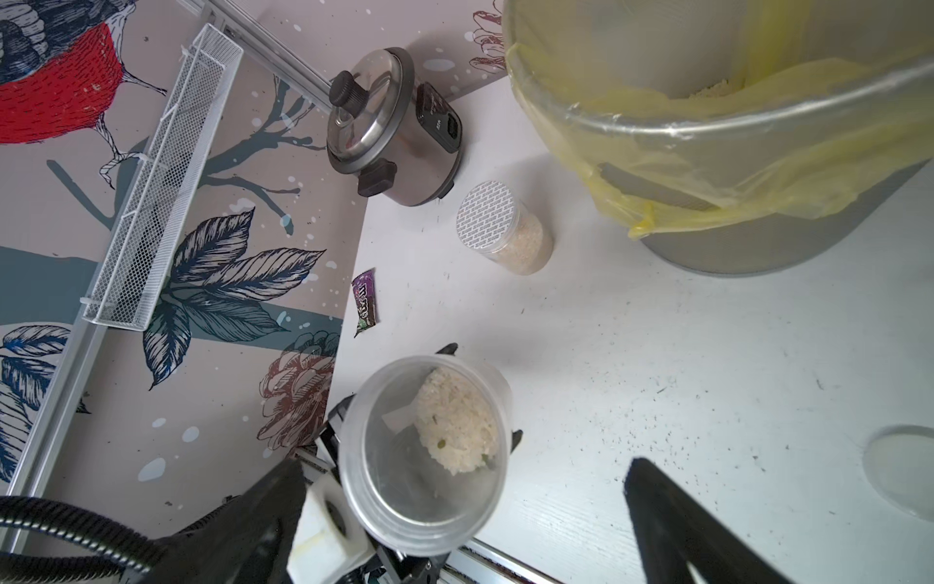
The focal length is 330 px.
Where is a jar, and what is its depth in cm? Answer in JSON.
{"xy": [501, 229], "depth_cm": 37.8}
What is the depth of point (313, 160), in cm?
75.5
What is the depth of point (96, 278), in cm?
47.5
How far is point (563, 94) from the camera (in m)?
0.177
